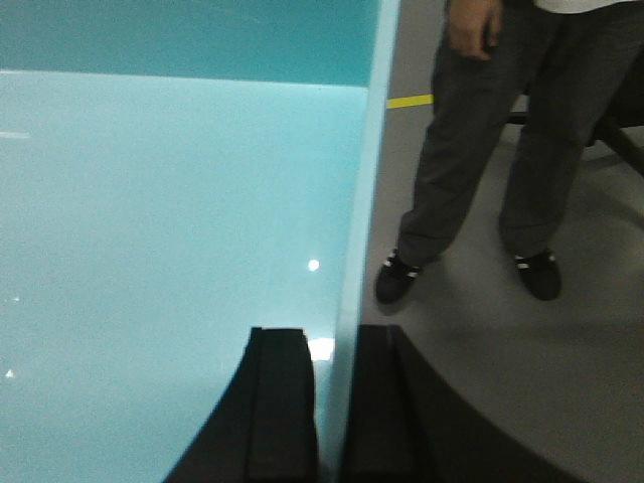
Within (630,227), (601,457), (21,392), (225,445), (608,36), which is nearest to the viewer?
(225,445)

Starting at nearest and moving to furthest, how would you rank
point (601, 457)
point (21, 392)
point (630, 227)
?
1. point (21, 392)
2. point (601, 457)
3. point (630, 227)

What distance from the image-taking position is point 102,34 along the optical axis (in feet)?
0.73

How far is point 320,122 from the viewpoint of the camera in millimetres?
227

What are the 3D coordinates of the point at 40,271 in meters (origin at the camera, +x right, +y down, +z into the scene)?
(-0.121, 0.020, 0.217)

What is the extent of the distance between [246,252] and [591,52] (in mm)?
814

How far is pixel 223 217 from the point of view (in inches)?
8.64

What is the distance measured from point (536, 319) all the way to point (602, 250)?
313mm

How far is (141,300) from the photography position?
0.702ft

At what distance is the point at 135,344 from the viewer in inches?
8.28

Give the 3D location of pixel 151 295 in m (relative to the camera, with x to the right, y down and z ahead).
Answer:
(-0.073, 0.030, 0.214)

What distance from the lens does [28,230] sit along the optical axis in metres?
0.22

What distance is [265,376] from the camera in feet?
0.31

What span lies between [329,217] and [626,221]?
1543 mm

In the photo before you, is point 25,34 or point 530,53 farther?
point 530,53

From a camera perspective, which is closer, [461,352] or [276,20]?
[276,20]

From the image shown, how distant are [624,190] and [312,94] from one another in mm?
1615

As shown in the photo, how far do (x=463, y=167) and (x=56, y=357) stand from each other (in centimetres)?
89.8

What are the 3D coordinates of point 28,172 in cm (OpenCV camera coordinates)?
(-13.1, -2.4, 22.4)

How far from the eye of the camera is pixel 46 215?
22.0 cm

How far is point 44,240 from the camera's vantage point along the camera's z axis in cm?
21.9

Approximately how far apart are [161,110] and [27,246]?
0.08m
